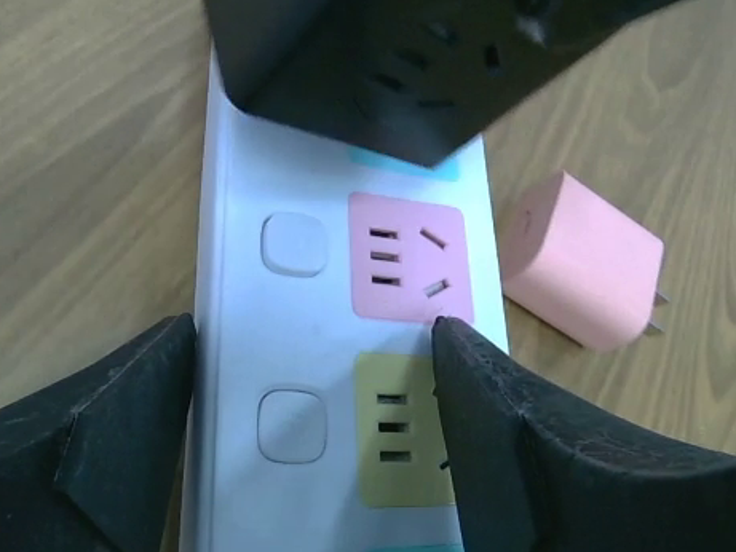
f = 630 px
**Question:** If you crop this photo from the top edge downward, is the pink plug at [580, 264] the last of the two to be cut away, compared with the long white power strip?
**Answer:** no

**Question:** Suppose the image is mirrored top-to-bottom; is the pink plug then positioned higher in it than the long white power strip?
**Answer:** no

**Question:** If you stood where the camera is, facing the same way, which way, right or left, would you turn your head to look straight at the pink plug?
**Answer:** right

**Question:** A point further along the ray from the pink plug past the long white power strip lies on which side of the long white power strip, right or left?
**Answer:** left

